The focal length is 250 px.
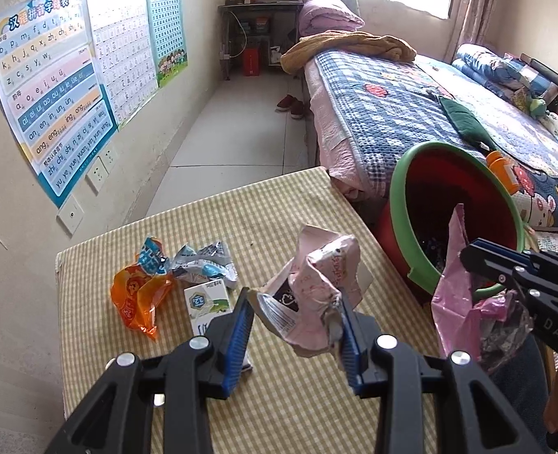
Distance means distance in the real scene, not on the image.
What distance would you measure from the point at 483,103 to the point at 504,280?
4.383 ft

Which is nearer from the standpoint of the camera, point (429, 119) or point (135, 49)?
point (429, 119)

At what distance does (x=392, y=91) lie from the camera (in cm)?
68.3

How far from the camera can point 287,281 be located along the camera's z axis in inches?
4.66

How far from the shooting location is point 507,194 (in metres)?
0.286

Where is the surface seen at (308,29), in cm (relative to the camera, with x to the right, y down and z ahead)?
(19.4, -148.0, 146.6)

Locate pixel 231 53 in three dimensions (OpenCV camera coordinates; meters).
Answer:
(-0.446, -1.555, 1.859)

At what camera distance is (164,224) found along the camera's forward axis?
392 mm

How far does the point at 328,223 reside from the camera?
0.392 metres

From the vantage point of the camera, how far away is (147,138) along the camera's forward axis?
97.0cm

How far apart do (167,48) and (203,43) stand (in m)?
0.565

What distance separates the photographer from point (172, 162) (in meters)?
1.213

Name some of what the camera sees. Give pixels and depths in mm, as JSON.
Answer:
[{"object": "crumpled pink wrapper", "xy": [317, 290], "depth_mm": 102}, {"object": "silver-blue wrapper", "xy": [204, 261], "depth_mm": 309}, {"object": "orange wrapper", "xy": [140, 302], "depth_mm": 271}, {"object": "table", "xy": [304, 417], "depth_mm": 223}]

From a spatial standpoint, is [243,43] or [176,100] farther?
[243,43]

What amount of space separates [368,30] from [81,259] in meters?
2.782

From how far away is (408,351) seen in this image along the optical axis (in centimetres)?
6.4

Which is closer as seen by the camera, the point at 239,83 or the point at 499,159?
the point at 499,159

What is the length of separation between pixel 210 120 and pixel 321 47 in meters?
0.811
